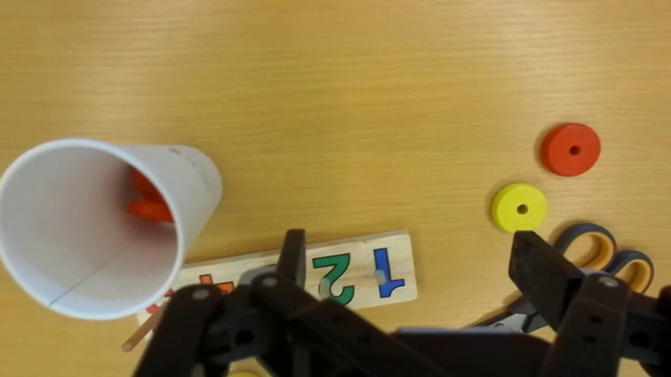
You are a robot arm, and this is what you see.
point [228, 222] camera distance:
29.1 cm.
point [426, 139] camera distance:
27.2 cm.
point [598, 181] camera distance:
27.6 cm.
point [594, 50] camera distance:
25.4 cm.
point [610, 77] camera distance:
25.8 cm.
